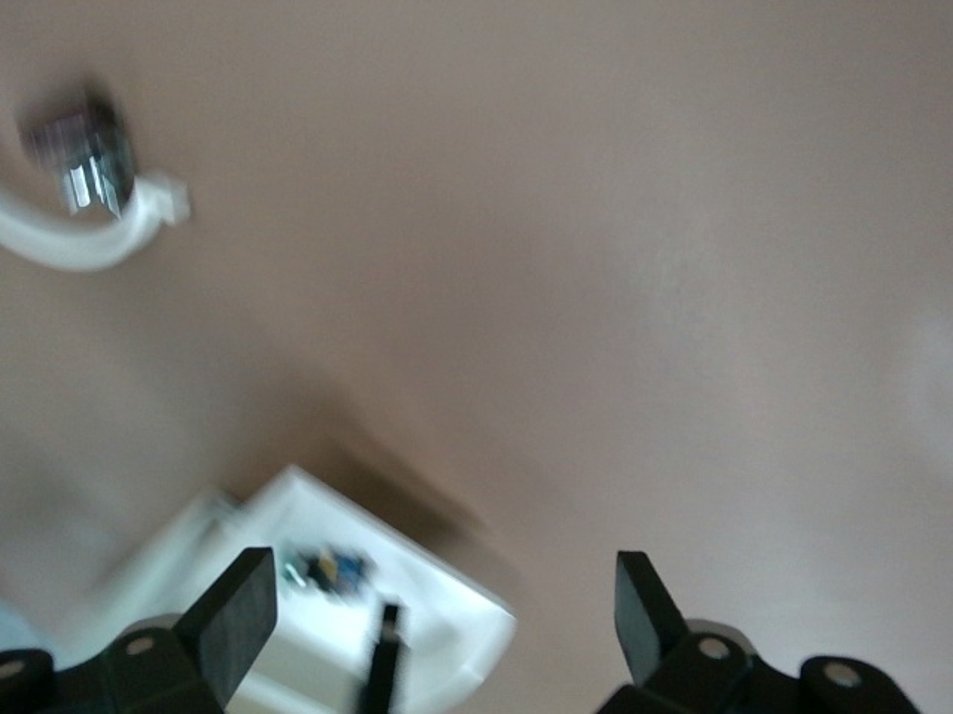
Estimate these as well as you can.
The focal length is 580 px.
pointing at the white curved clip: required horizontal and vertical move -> To face the white curved clip head-on, the hand should translate 319 millimetres left and 131 millimetres up.
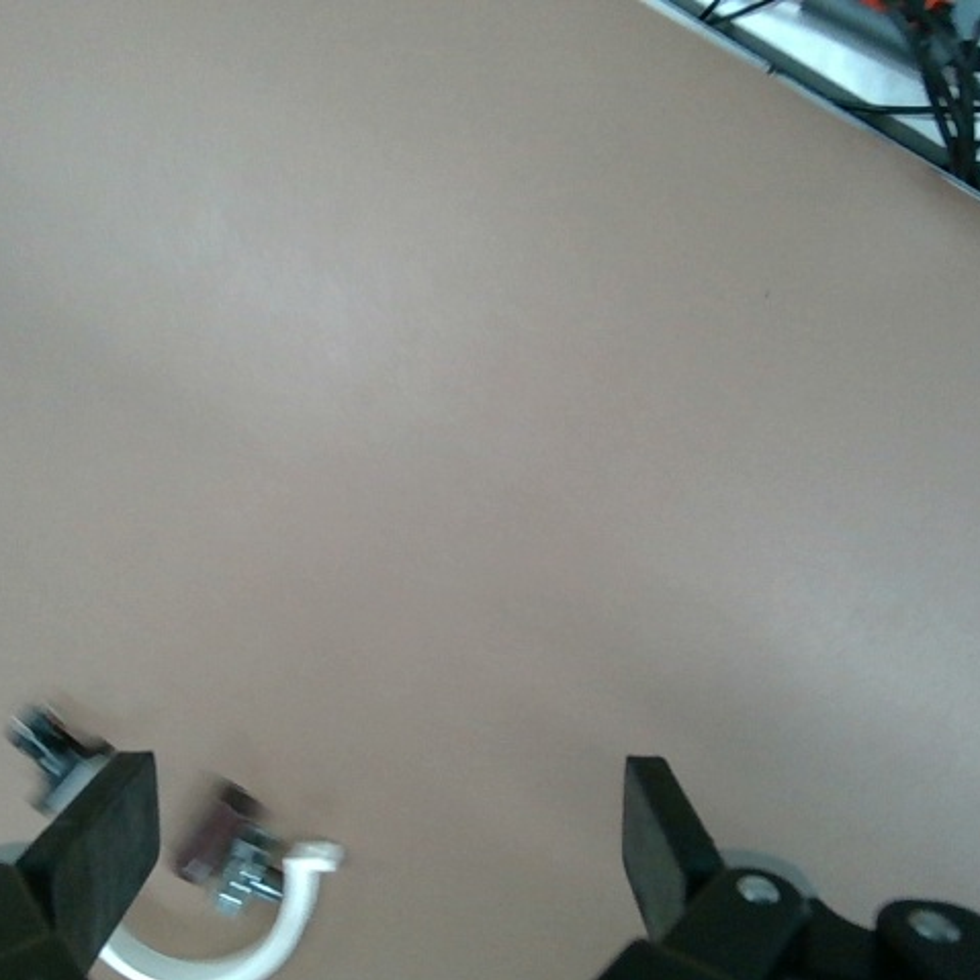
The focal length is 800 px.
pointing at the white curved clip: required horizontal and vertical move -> To face the white curved clip head-on, the hand should translate 76 millimetres left and 202 millimetres down.
